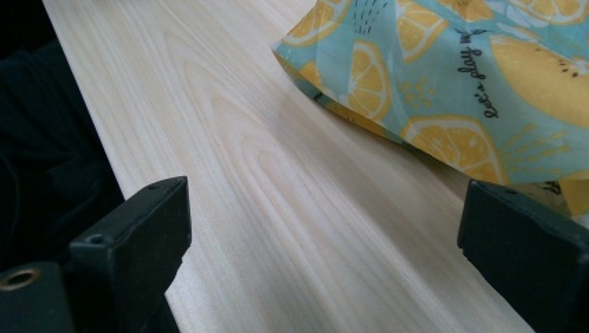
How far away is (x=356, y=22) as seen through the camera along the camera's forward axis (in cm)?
11.9

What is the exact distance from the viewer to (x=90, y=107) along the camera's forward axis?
0.630ft

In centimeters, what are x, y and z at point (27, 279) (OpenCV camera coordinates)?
(-4.6, 2.0, 5.2)

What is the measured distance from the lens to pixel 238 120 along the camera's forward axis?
176mm

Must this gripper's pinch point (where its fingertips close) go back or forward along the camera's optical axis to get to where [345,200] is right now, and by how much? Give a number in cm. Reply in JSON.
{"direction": "forward", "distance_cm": 3.2}

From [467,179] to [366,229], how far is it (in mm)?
56

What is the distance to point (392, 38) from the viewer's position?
10.9 cm

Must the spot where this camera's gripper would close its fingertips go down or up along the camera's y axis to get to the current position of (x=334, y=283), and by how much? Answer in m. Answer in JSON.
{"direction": "down", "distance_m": 0.043}

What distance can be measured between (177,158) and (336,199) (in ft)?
0.294

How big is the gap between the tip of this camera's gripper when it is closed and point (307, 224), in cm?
3.5

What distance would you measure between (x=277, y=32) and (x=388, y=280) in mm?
176

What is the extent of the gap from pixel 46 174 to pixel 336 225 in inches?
9.58

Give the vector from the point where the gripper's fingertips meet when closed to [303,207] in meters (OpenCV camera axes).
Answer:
(-0.004, 0.013, 0.032)

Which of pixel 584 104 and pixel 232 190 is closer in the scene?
pixel 584 104

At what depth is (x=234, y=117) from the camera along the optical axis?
17.7cm

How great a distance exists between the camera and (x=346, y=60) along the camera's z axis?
5.06 inches

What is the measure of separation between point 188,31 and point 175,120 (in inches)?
3.38

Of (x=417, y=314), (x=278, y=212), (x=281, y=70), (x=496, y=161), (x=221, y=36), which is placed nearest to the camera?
(x=496, y=161)

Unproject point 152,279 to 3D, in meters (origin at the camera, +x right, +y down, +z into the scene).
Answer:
(-0.034, 0.027, 0.071)

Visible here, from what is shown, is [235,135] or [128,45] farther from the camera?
[128,45]

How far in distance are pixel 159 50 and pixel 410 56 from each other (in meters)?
0.182

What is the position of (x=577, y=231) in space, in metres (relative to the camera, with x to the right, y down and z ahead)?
(0.058, 0.013, 0.062)

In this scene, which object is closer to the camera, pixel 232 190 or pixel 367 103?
pixel 367 103

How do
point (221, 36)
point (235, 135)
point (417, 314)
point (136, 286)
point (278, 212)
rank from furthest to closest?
point (221, 36) → point (235, 135) → point (278, 212) → point (417, 314) → point (136, 286)

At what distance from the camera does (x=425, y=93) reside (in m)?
0.107

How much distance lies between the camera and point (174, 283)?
0.132 meters

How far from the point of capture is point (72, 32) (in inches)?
9.30
